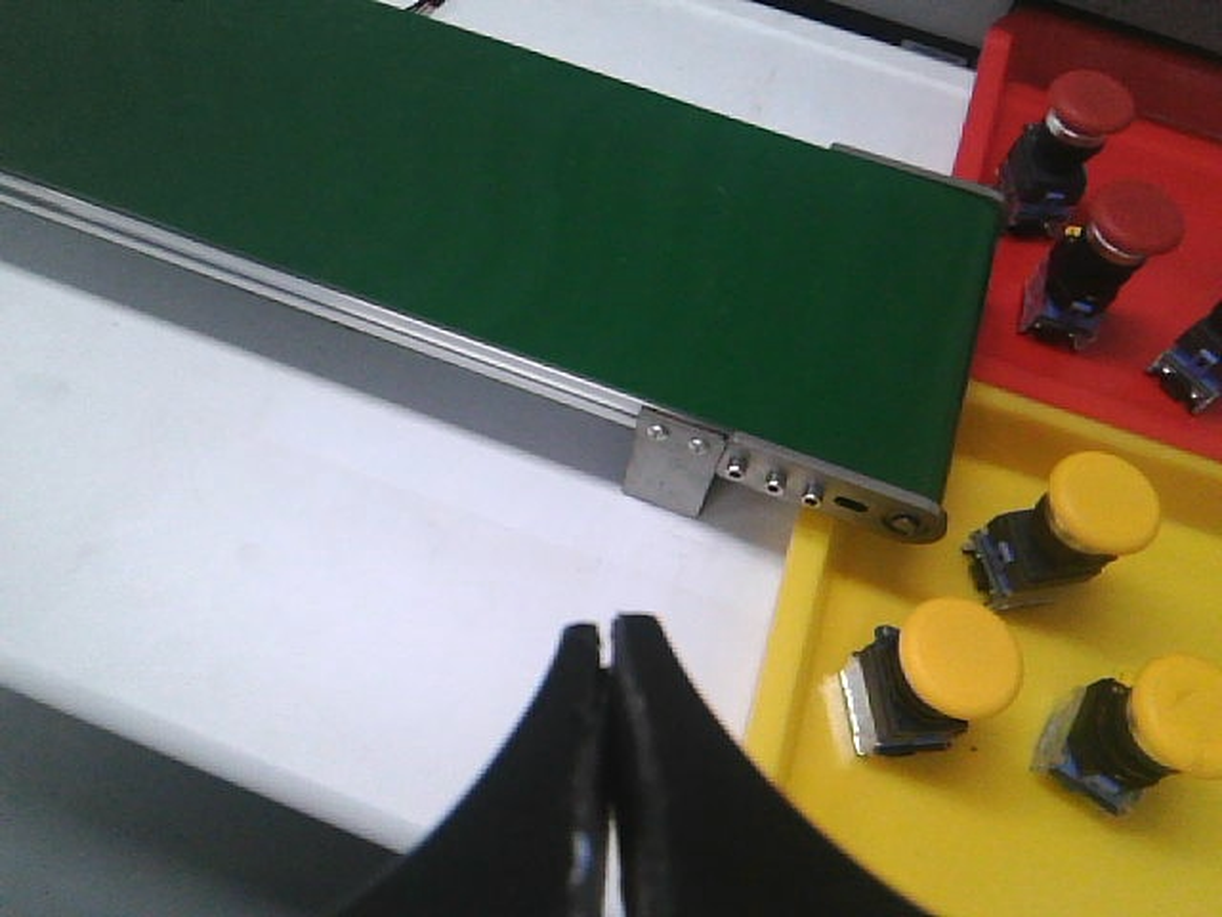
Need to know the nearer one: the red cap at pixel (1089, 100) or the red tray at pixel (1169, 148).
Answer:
the red cap
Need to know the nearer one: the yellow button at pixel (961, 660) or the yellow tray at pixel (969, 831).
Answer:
the yellow button
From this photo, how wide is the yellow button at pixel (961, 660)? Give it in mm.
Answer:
around 37 millimetres
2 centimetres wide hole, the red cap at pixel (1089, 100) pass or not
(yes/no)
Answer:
no
